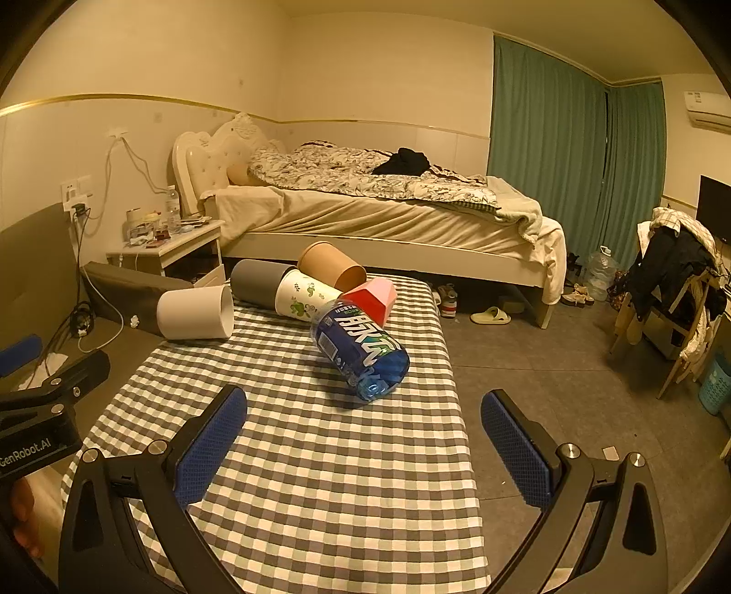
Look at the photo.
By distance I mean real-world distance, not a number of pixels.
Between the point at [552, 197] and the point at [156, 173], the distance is 345 cm.
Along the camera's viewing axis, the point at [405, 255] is 128 cm out.
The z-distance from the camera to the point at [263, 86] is 180 cm.
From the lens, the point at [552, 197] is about 242 cm away.
